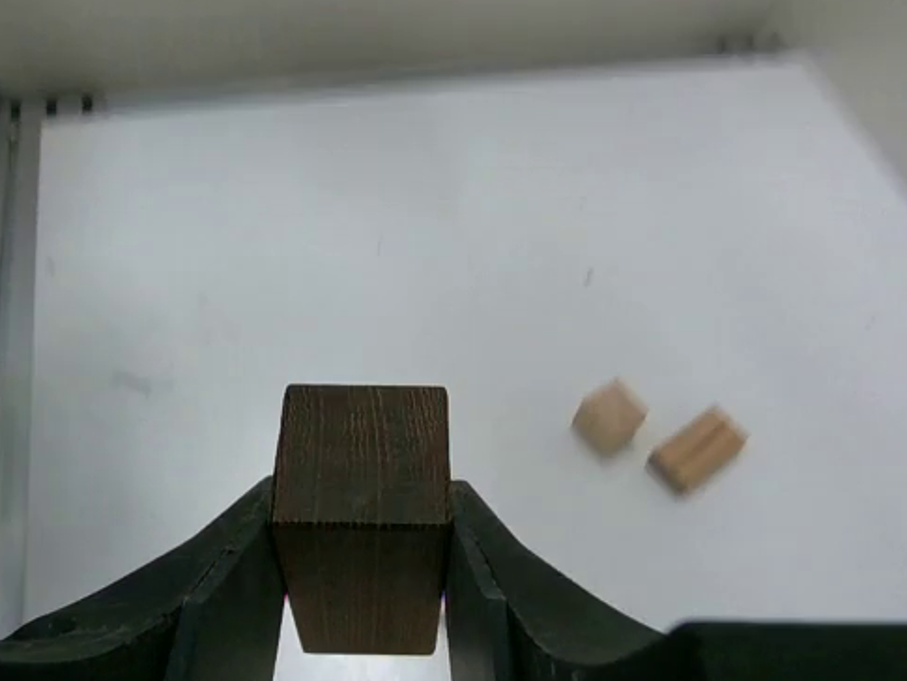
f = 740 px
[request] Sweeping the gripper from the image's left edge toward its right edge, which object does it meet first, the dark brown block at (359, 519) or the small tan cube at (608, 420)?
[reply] the dark brown block
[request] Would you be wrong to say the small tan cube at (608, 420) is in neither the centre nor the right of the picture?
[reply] yes
